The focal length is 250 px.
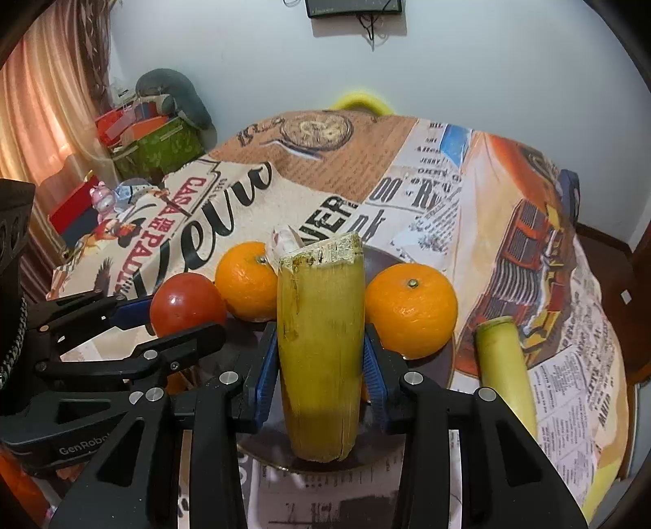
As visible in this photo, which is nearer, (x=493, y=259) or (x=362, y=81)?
(x=493, y=259)

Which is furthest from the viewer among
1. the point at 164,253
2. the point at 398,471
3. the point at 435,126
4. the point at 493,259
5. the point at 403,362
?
the point at 435,126

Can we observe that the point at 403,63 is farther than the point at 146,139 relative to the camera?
No

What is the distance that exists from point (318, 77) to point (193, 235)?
3.577ft

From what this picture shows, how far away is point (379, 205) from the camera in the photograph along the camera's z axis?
291 mm

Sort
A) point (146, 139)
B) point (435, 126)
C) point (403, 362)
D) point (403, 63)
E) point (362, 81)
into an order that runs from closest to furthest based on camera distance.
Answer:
point (403, 362)
point (435, 126)
point (403, 63)
point (362, 81)
point (146, 139)

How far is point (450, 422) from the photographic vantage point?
60 mm

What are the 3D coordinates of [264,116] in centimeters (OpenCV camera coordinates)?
(-28.9, -82.5, 115.5)

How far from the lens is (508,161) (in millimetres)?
280

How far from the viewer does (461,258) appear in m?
0.213

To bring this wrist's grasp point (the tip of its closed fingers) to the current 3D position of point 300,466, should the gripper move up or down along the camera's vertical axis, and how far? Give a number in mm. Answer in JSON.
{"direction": "down", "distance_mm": 76}

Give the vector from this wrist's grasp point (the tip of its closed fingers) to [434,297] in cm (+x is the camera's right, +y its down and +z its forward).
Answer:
(6.9, -2.0, 1.0)

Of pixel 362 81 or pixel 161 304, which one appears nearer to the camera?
pixel 161 304

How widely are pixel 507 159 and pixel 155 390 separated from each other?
468mm

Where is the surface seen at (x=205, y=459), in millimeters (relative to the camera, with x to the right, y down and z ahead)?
(-27, 46, 43)

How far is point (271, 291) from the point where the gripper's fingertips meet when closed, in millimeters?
57

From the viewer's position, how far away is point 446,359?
0.492 feet

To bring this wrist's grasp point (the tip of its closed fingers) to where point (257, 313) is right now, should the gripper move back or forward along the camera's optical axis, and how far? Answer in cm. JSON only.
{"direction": "forward", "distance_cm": 4.6}

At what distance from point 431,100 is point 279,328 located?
3.944ft

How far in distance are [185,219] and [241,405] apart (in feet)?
1.022

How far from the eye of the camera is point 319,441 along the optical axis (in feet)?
0.314

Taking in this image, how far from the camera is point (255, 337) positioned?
189mm

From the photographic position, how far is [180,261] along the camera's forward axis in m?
0.258

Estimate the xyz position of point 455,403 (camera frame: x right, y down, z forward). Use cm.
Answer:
(4.4, 4.3, 6.3)

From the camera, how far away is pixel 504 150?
0.298 metres

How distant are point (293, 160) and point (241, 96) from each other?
111.7 cm

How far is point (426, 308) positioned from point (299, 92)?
1.256 metres
